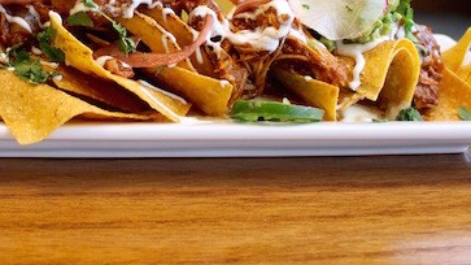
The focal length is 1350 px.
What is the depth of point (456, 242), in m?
0.51
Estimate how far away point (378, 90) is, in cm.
55.8
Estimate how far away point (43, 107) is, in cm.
54.4
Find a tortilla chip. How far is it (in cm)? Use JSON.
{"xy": [38, 105], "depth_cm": 54.5}
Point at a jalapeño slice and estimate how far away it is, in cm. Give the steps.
Location: (274, 112)
Opposite edges: (231, 109), (323, 114)
Span in pixels = sqrt((323 - 231)^2 + (114 - 109)^2) = 92 px
True span: about 3.7 cm
Distance from the camera = focal length * true span / span in pixels = 1350 * 3.7 / 92 = 54.3 cm
